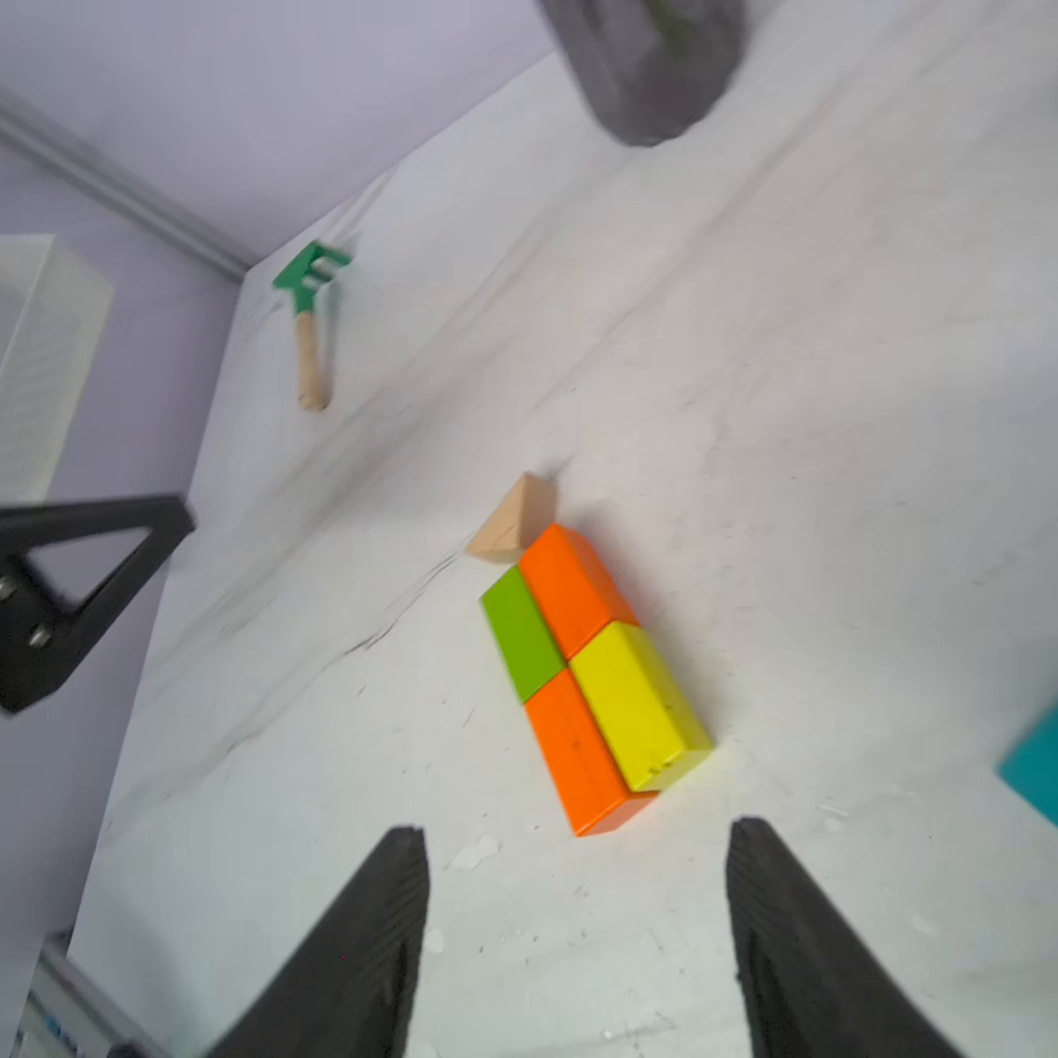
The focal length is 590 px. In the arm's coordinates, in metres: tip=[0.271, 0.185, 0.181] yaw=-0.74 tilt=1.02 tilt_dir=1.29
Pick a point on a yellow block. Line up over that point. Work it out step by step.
Yellow block: at (649, 725)
Spot straight below the gripper: (841, 822)
Offset right in the image ≈ -0.061 m
Offset up in the image ≈ 0.032 m
Image right, in the arm's axes = (cos(yaw), sin(yaw)) = (cos(-0.74), sin(-0.74)) = (0.738, -0.674)
Image up, in the arm's axes = (-sin(yaw), cos(yaw)) = (0.674, 0.738)
Move = offset right × image right + offset up × image up = -0.061 × (0.738, -0.674) + 0.032 × (0.674, 0.738) = (-0.023, 0.065) m
New position = tip + move = (0.271, 0.185) + (-0.023, 0.065) = (0.248, 0.250) m
Distance to move = √((-0.023)² + 0.065²) = 0.069 m
Lined up before moving (within 0.02 m)? 0.069 ≥ 0.02, so no
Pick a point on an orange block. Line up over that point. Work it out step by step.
Orange block: at (596, 799)
Spot straight below the gripper: (841, 822)
Offset right in the image ≈ -0.086 m
Offset up in the image ≈ 0.007 m
Image right, in the arm's axes = (cos(yaw), sin(yaw)) = (cos(-0.74), sin(-0.74)) = (0.738, -0.674)
Image up, in the arm's axes = (-sin(yaw), cos(yaw)) = (0.674, 0.738)
Move = offset right × image right + offset up × image up = -0.086 × (0.738, -0.674) + 0.007 × (0.674, 0.738) = (-0.059, 0.063) m
New position = tip + move = (0.271, 0.185) + (-0.059, 0.063) = (0.212, 0.248) m
Distance to move = √((-0.059)² + 0.063²) = 0.086 m
Lined up before moving (within 0.02 m)? 0.086 ≥ 0.02, so no
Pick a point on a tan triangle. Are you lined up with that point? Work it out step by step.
Tan triangle: at (520, 519)
Spot straight below the gripper: (841, 822)
Offset right in the image ≈ -0.131 m
Offset up in the image ≈ 0.133 m
Image right, in the arm's axes = (cos(yaw), sin(yaw)) = (cos(-0.74), sin(-0.74)) = (0.738, -0.674)
Image up, in the arm's axes = (-sin(yaw), cos(yaw)) = (0.674, 0.738)
Move = offset right × image right + offset up × image up = -0.131 × (0.738, -0.674) + 0.133 × (0.674, 0.738) = (-0.007, 0.186) m
New position = tip + move = (0.271, 0.185) + (-0.007, 0.186) = (0.264, 0.371) m
Distance to move = √((-0.007)² + 0.186²) = 0.186 m
Lined up (within 0.02 m)? 0.186 ≥ 0.02, so no
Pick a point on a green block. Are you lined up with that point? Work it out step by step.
Green block: at (514, 614)
Spot straight below the gripper: (841, 822)
Offset right in the image ≈ -0.133 m
Offset up in the image ≈ 0.085 m
Image right, in the arm's axes = (cos(yaw), sin(yaw)) = (cos(-0.74), sin(-0.74)) = (0.738, -0.674)
Image up, in the arm's axes = (-sin(yaw), cos(yaw)) = (0.674, 0.738)
Move = offset right × image right + offset up × image up = -0.133 × (0.738, -0.674) + 0.085 × (0.674, 0.738) = (-0.041, 0.152) m
New position = tip + move = (0.271, 0.185) + (-0.041, 0.152) = (0.230, 0.337) m
Distance to move = √((-0.041)² + 0.152²) = 0.157 m
Lined up (within 0.02 m)? 0.157 ≥ 0.02, so no
